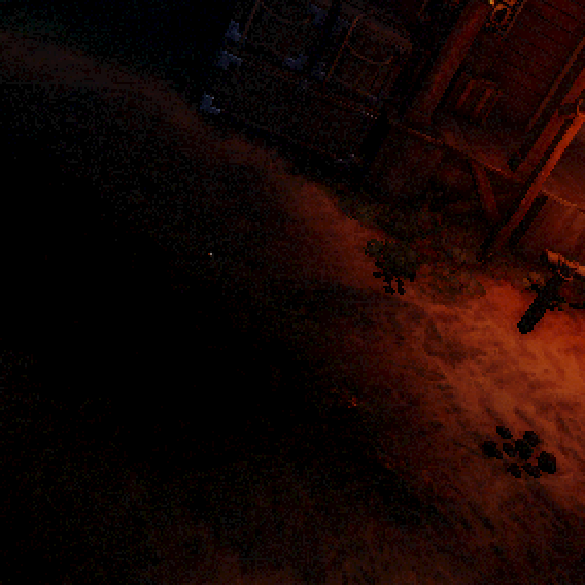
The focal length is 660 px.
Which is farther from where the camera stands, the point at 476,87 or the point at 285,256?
the point at 476,87

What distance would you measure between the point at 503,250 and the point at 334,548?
5.64 m

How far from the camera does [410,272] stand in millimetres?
6793

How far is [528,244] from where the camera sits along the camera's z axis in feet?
27.7

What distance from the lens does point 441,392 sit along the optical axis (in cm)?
550

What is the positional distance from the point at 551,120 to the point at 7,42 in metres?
6.32

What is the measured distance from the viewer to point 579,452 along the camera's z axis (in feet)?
18.6

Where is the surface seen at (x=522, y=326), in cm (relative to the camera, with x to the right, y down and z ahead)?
(247, 33, 690)

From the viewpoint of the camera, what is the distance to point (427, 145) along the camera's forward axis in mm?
7853

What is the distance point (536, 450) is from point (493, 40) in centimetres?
579

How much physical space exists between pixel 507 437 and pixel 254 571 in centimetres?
258

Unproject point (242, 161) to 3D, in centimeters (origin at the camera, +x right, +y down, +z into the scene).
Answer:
(-53, -150, 733)

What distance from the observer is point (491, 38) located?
858 cm

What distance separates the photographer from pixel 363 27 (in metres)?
7.33

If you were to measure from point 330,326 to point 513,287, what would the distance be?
10.5ft

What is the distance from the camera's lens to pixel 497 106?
10.3 meters

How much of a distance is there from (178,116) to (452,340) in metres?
3.98

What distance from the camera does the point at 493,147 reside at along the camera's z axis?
865cm

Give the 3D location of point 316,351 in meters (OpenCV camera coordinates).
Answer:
(0.22, 0.42, 5.26)
